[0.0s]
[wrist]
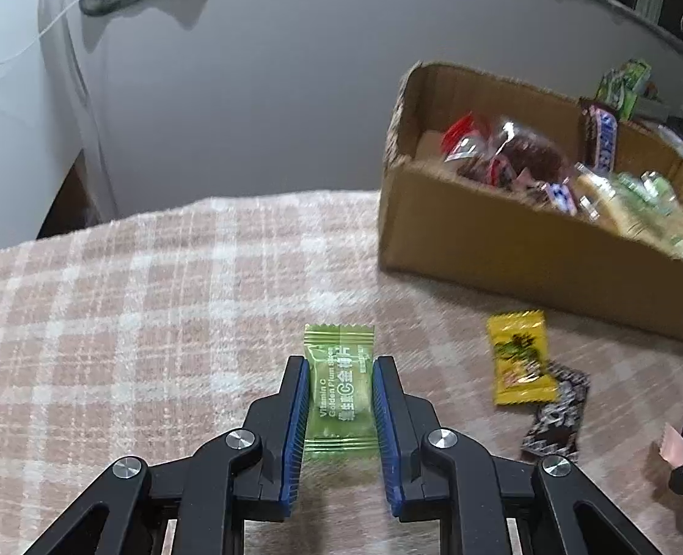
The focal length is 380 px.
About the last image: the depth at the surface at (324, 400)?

about 11.7 centimetres

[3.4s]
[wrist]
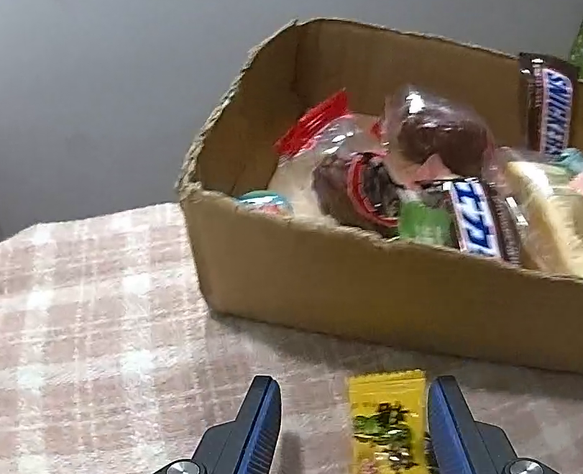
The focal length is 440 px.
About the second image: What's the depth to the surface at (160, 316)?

about 17.3 centimetres

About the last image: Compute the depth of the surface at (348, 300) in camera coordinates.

about 14.4 centimetres

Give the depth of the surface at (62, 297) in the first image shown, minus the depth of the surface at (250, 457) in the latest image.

8.5 centimetres

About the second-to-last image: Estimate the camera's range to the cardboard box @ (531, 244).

about 15.0 centimetres

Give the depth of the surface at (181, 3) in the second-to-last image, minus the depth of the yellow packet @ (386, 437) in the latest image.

27.7 centimetres

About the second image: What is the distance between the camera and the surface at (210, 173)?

about 15.6 centimetres

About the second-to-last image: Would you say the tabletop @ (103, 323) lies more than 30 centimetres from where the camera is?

no

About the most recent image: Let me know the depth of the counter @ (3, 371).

about 15.0 centimetres

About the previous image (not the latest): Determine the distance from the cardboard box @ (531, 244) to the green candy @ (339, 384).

about 10.2 centimetres

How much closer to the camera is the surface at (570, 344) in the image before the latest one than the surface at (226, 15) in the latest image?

36.7 centimetres

